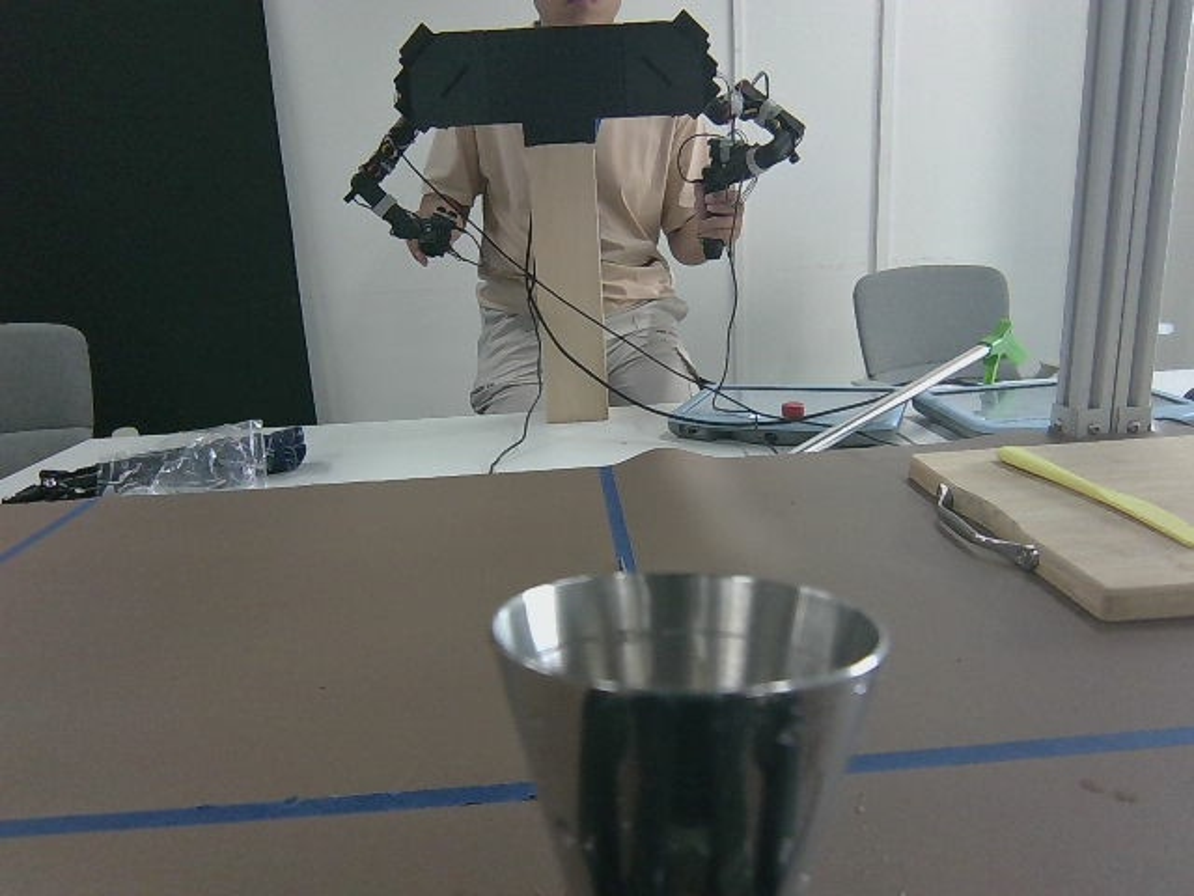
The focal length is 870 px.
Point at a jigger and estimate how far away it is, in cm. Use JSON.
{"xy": [685, 708], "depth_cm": 18.1}
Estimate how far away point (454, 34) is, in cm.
115.8
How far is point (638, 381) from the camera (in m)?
1.60
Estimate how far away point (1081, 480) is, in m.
0.53
